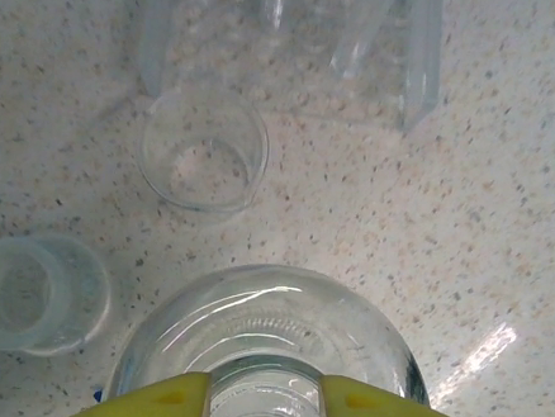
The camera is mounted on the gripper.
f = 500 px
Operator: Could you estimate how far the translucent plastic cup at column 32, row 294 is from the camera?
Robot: 153 millimeters
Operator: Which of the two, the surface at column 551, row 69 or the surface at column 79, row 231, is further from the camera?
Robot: the surface at column 551, row 69
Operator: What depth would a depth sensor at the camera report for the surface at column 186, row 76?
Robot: 247 millimeters
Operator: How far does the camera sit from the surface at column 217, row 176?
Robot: 240 millimeters
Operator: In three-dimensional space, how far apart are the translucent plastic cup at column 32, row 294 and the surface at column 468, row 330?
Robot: 192 millimeters
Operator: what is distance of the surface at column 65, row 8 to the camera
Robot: 247 millimeters
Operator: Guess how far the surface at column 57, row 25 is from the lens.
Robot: 245 millimeters
